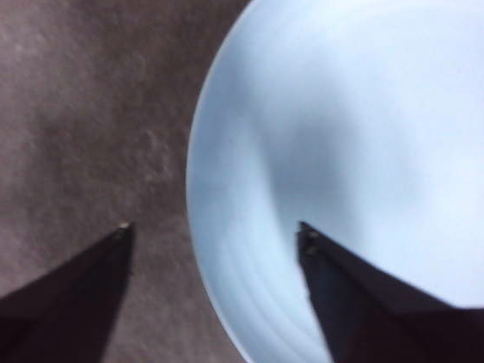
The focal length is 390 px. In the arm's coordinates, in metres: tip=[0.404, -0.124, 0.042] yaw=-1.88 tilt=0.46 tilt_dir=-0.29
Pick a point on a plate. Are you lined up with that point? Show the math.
Plate: pixel (346, 140)
Spot straight below the gripper: (215, 232)
Gap right in the picture ≈ 0.054 m
Gap up in the picture ≈ 0.036 m
Picture right, in the arm's axes = (cos(yaw), sin(yaw)) = (cos(-1.88), sin(-1.88)) = (-0.304, -0.953)
Picture up, in the arm's axes = (-sin(yaw), cos(yaw)) = (0.953, -0.304)
Move = gap right × picture right + gap up × picture up = 0.054 × (-0.304, -0.953) + 0.036 × (0.953, -0.304) = (0.018, -0.062) m
New position = tip + move = (0.404, -0.124) + (0.018, -0.062) = (0.422, -0.186) m
Distance to move = √(0.018² + (-0.062)²) = 0.065 m
Lined up (within 0.02 m)? 0.065 ≥ 0.02, so no
